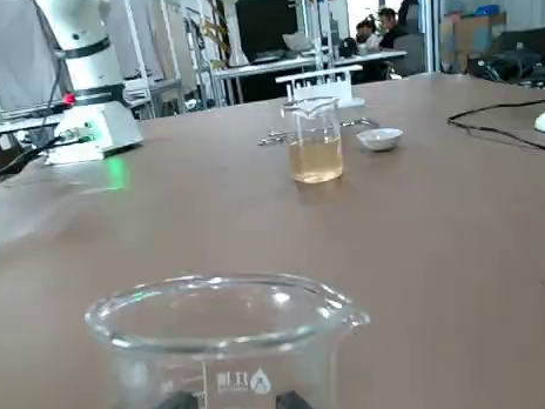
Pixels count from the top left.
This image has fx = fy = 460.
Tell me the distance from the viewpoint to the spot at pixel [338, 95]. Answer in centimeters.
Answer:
approximately 122.1 centimeters
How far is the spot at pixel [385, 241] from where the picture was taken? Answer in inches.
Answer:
approximately 15.8 inches
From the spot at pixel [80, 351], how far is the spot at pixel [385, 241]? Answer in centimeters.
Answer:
approximately 26.1 centimeters
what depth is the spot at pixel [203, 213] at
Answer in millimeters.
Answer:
approximately 557 millimeters
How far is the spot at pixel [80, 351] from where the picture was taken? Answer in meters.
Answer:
approximately 0.304 meters
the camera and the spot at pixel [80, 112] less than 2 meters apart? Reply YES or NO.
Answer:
YES
